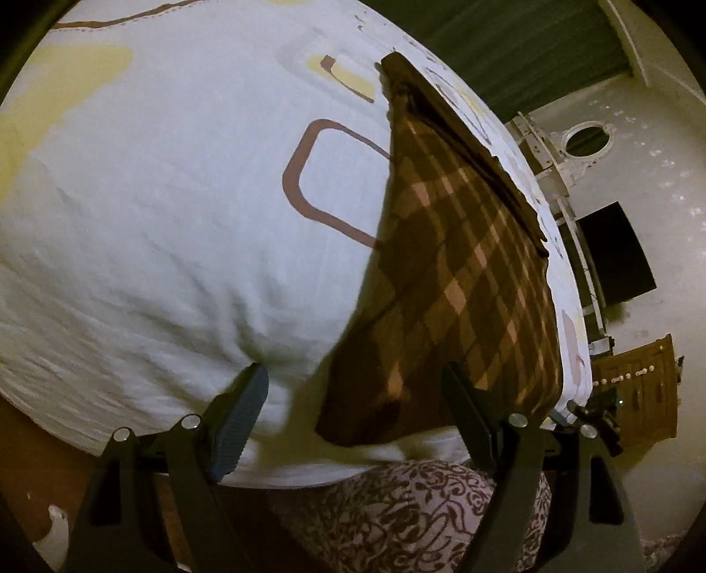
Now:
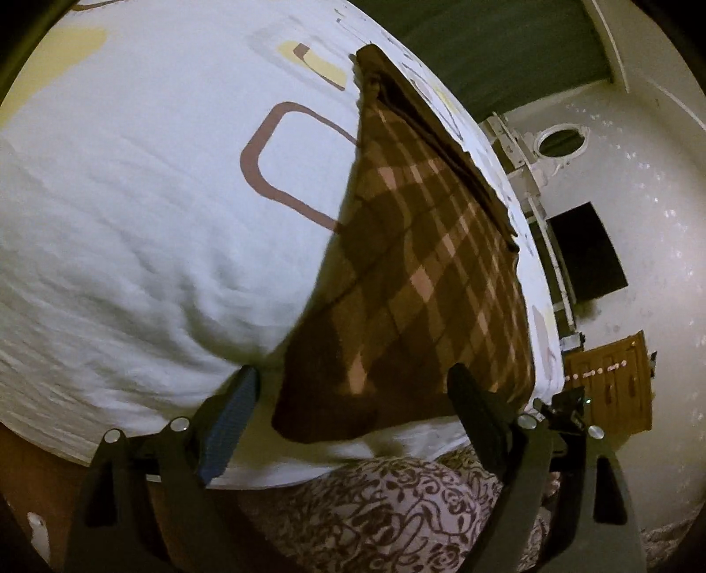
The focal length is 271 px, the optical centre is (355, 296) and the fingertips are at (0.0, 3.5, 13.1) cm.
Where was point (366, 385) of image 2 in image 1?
[402, 393]
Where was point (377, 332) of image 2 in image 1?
[413, 344]
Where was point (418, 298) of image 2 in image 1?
[451, 310]
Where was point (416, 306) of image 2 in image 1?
[449, 318]
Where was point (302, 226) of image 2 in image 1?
[343, 246]
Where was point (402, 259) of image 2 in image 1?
[436, 274]
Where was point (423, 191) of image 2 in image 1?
[455, 204]
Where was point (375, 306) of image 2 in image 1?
[412, 320]
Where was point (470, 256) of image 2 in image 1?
[501, 266]
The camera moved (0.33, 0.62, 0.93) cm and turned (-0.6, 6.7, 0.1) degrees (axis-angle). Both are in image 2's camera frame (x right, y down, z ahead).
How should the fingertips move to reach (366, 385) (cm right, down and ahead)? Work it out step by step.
In image 1: (402, 393)
Lens distortion: small
With the camera's turn undone = (402, 393) rotated by (0.6, -6.7, -0.1) degrees = (370, 388)
Parallax in x = 370 - 366 = 4 px, too small to triangulate
Estimated depth ≈ 11.9 cm
Right of the camera ≈ 0.5 cm
Down from the camera ≈ 4.1 cm
From the fingertips = (right, down, depth) - fingertips = (0.5, 4.1, 11.9) - (0.0, 3.5, 13.1) = (0.5, 0.6, -1.2) cm
Is that point where the fingertips would close? yes
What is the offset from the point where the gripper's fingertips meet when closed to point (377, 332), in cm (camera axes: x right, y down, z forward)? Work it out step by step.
In image 1: (413, 344)
Lens distortion: small
With the camera's turn undone = (413, 344) rotated by (0.6, -6.7, -0.1) degrees = (381, 340)
Parallax in y = 340 - 332 = 8 px, too small to triangulate
Estimated depth ≈ 13.0 cm
Right of the camera = (x - centre x) × depth / focal length = (377 - 355) × 13.0 / 271 = 1.1 cm
Down from the camera = (y - centre y) × depth / focal length = (332 - 296) × 13.0 / 271 = 1.7 cm
From the fingertips = (right, down, depth) - fingertips = (1.1, 1.7, 13.0) - (0.0, 3.5, 13.1) = (1.1, -1.8, -0.1) cm
Is that point where the fingertips would close? maybe
